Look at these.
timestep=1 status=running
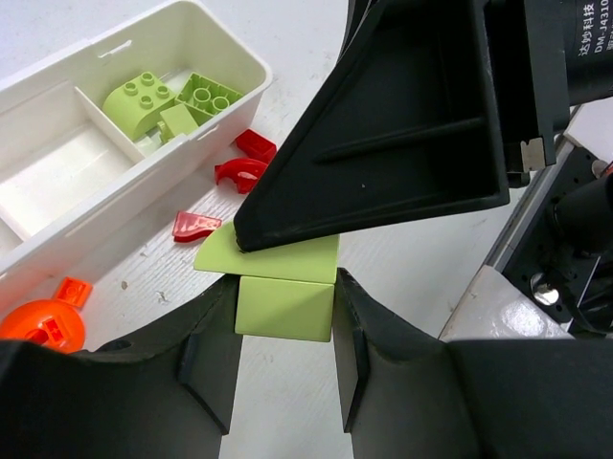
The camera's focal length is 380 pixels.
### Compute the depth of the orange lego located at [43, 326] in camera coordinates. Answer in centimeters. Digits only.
22.4

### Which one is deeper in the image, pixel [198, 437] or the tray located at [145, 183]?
tray located at [145, 183]

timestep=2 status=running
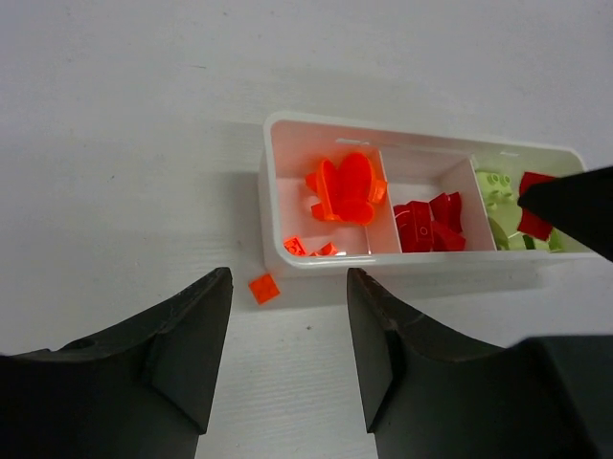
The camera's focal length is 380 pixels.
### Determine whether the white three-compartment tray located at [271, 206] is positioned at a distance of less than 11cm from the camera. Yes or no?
No

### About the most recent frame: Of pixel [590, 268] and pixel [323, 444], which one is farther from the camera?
pixel [590, 268]

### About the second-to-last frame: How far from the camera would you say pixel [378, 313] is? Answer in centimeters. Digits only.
9.6

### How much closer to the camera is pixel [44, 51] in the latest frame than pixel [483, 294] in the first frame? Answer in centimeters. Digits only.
7.0

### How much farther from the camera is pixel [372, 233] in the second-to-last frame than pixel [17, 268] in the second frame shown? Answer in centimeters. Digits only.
11.3

